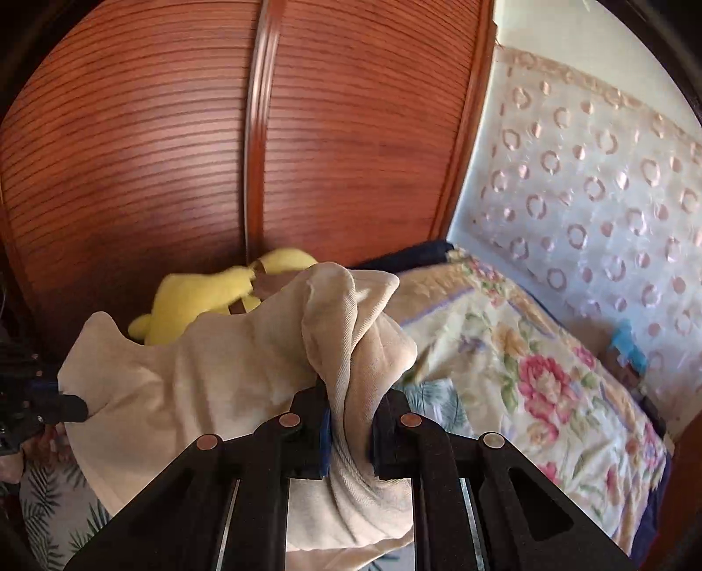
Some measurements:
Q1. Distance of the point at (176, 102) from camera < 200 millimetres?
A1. No.

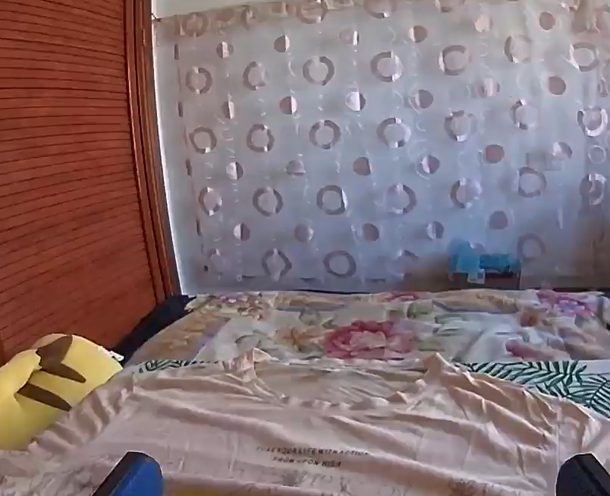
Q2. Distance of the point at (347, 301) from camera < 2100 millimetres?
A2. Yes.

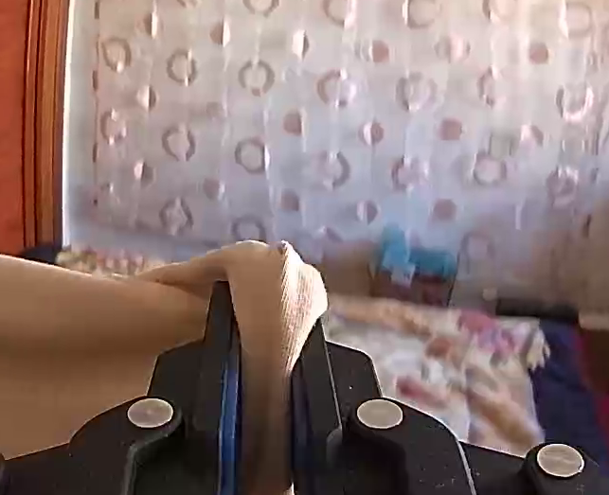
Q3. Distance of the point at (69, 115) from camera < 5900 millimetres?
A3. Yes.

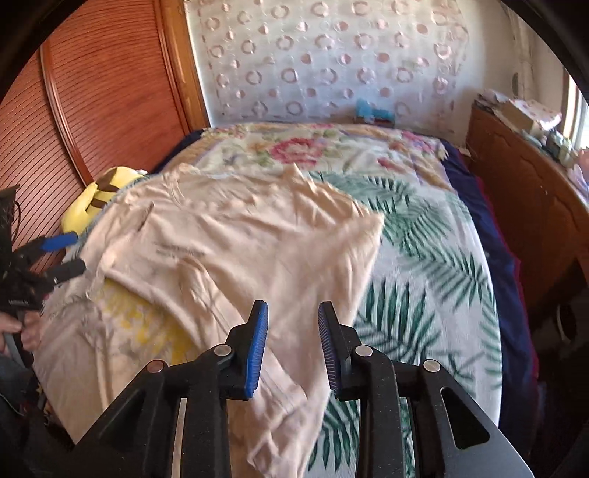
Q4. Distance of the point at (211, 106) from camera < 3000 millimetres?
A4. Yes.

